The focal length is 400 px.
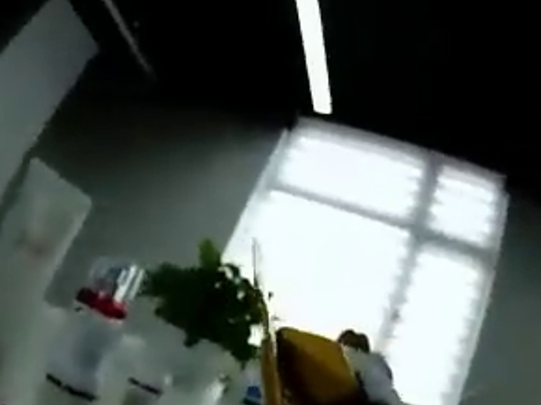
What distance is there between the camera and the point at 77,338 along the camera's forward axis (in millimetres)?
178

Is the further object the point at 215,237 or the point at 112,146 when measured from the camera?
the point at 112,146

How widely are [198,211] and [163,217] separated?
0.283 metres

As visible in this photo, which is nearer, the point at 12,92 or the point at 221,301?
the point at 221,301

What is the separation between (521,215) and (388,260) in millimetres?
1089

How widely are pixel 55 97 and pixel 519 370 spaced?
12.520 feet

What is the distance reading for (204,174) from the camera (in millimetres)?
3010

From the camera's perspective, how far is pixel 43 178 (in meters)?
0.218

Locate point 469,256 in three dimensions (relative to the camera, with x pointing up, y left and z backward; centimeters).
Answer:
(-33.4, -134.4, -242.9)

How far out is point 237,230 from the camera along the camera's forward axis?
8.985 feet

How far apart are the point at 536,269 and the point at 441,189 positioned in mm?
907

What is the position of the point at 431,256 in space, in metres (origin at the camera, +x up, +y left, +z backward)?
(-0.341, -1.079, -2.481)

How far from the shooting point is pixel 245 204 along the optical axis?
2828 millimetres

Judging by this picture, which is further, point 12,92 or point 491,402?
point 12,92

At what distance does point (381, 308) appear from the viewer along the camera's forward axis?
2.385m

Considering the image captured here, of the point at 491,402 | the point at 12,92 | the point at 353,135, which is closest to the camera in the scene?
the point at 491,402

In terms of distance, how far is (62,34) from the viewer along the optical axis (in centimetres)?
256.3

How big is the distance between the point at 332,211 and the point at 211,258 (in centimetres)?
176.7

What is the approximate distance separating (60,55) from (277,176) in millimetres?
1968

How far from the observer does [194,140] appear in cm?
318.6

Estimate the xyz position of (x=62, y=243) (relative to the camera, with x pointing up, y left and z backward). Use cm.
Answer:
(-2.3, 13.7, -23.4)

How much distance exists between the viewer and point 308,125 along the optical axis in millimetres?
3144

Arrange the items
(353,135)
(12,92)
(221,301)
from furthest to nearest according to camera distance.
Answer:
1. (353,135)
2. (12,92)
3. (221,301)
